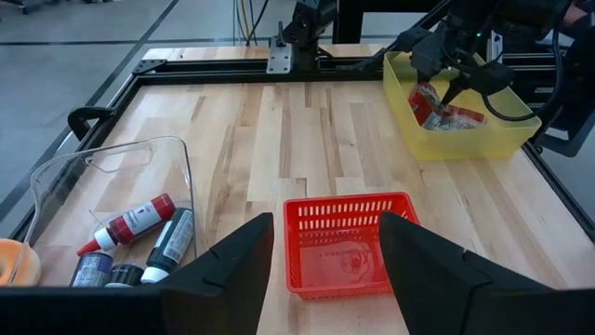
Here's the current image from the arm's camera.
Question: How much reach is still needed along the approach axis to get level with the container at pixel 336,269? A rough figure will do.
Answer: 20 cm

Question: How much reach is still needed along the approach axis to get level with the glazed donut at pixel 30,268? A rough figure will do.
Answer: 18 cm

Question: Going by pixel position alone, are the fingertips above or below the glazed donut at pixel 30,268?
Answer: above

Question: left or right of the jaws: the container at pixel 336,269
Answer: right

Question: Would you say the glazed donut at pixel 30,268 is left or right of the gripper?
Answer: left

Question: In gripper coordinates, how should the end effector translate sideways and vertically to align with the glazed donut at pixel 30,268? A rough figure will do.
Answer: 32 cm to the left, 17 cm down

